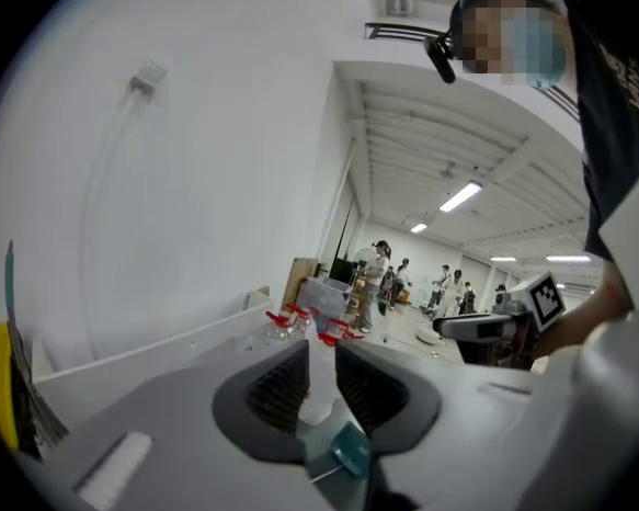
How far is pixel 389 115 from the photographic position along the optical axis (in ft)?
4.979

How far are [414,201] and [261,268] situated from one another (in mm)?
3730

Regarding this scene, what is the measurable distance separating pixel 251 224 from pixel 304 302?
1.040 m

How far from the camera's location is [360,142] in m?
2.048

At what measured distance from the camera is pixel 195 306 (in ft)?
2.081

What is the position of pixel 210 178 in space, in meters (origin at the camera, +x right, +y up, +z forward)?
(-0.424, 0.304, 0.553)

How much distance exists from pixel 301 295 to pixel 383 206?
4.004 m

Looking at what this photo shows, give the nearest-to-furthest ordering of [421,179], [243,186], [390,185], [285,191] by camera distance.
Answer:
[243,186] < [285,191] < [421,179] < [390,185]

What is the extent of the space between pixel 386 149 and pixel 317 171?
5.235 feet

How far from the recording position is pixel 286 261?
135.6 cm

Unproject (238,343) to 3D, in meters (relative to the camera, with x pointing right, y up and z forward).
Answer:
(-0.392, -0.421, 0.693)

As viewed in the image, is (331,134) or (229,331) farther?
(331,134)

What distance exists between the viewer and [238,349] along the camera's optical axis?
705 mm

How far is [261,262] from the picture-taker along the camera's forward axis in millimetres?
1032

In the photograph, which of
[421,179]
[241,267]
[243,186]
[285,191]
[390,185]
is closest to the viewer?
[243,186]

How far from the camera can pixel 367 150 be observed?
229.6cm

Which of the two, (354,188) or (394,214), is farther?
(394,214)

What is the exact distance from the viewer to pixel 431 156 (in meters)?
1.848

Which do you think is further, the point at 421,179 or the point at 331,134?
the point at 421,179

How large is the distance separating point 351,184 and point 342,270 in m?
1.797

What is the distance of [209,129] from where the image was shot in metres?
0.463

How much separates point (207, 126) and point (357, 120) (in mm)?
1708

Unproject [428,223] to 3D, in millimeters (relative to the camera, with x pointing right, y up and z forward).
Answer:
(3121, 955, 4218)
